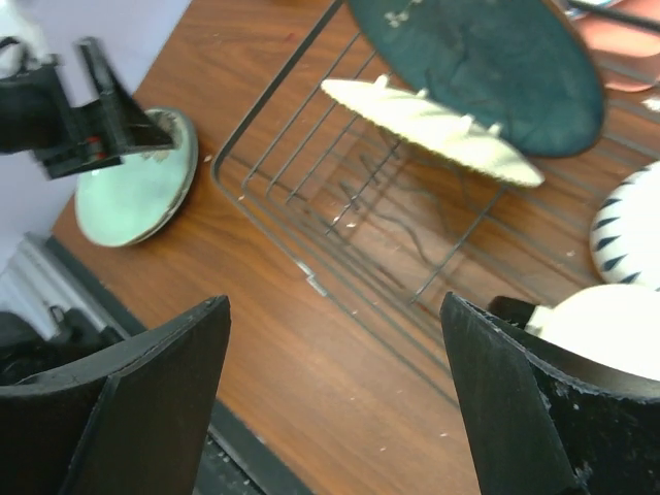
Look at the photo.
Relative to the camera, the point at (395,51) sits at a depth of thirteen inches.
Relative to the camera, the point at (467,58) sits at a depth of eleven inches.
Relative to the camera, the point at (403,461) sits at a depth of thirteen inches.
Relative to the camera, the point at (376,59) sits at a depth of eighteen inches.
